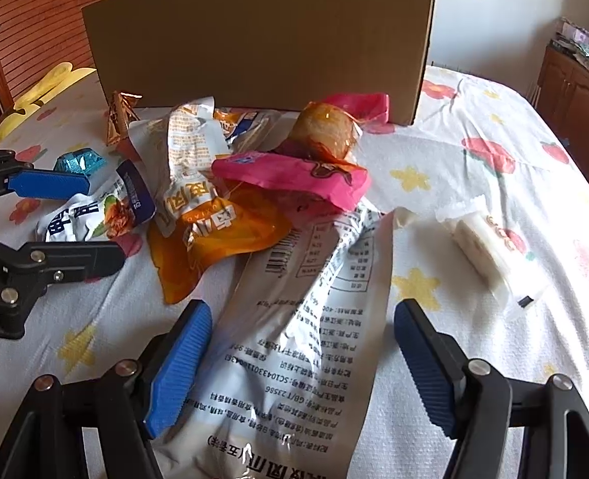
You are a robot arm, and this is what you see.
the point at (412,42) distance from viewpoint (cm) ... 13.7
the point at (491,86) range from camera (cm) ... 24.7
closer to viewer the point at (369,287) vs the point at (440,44) ... point at (369,287)
depth order the point at (276,235) vs the point at (205,404) - farther ... point at (276,235)
the point at (424,385) depth (cm) ... 7.3
